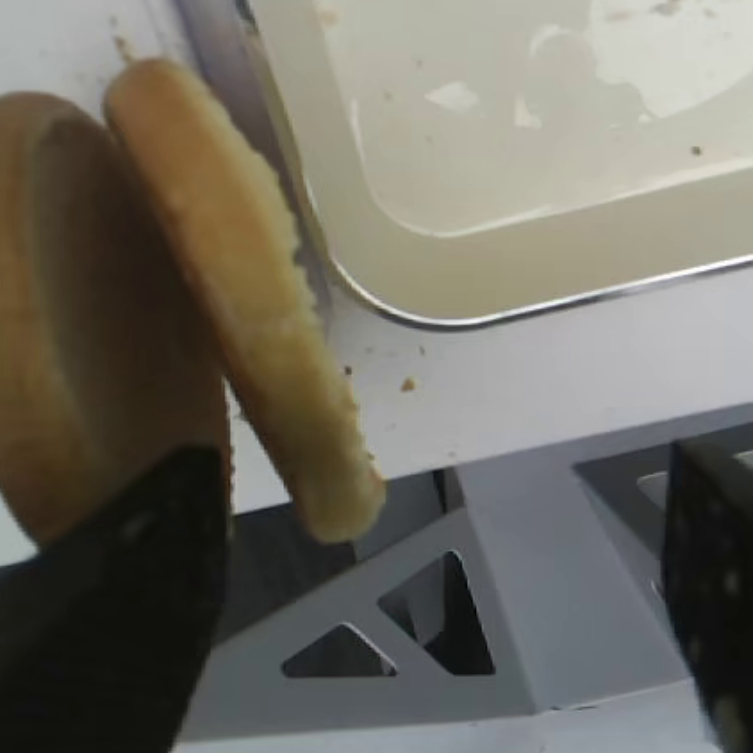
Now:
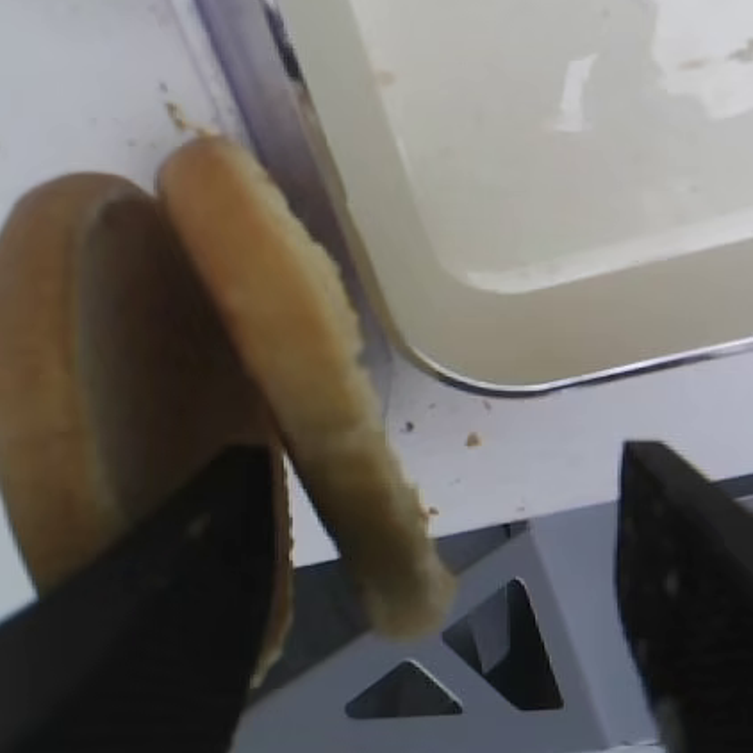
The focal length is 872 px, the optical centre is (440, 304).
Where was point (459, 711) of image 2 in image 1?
[393, 673]
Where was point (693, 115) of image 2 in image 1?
[616, 67]
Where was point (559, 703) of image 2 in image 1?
[491, 670]
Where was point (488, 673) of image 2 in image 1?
[423, 643]
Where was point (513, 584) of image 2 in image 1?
[448, 556]
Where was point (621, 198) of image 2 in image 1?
[550, 146]
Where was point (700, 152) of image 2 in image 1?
[623, 103]
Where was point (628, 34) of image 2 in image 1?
out of view
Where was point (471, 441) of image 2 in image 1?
[407, 386]
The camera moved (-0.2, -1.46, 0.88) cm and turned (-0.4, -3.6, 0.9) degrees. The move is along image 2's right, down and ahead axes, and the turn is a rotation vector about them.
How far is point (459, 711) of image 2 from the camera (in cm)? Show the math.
Same point in image 1: (393, 673)
Lens distortion: small
With the camera's turn undone = (393, 673) rotated by (0.4, 3.6, -0.9) degrees = (454, 666)
Shift in y = 666 - 711 = -45 px
Pixels from centre = 666 - 304 = 362 px
Depth = (focal length × move down - pixels from centre × move ahead) / shift = (872 × (-1.46) - 362 × 0.88) / (-45) = (-1273.12 - 318.56) / (-45) = -1591.68 / (-45) = 35.4 cm
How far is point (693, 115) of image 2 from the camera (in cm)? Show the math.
Same point in image 1: (616, 67)
Lens distortion: small
With the camera's turn undone = (616, 67) rotated by (0.4, 3.6, -0.9) degrees = (670, 54)
Shift in y = 54 - 115 = -61 px
Pixels from centre = 54 - 304 = -250 px
Depth = (focal length × move down - pixels from centre × move ahead) / shift = (872 × (-1.46) - (-250) × 0.88) / (-61) = (-1273.12 - (-220)) / (-61) = -1053.12 / (-61) = 17.3 cm
